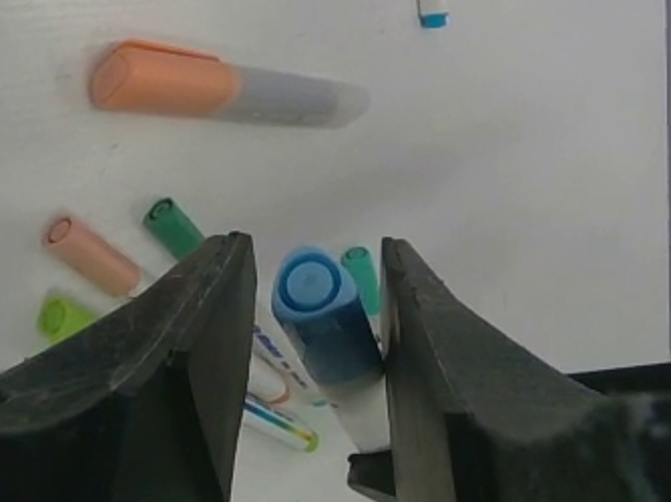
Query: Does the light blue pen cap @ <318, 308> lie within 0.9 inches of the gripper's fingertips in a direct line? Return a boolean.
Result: False
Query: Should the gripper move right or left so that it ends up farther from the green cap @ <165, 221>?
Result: Right.
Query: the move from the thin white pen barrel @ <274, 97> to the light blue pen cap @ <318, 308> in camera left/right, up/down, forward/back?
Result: Right by 0.8 inches, down by 1.8 inches, back by 6.4 inches.
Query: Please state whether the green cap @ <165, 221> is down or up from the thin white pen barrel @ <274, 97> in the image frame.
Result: Down.
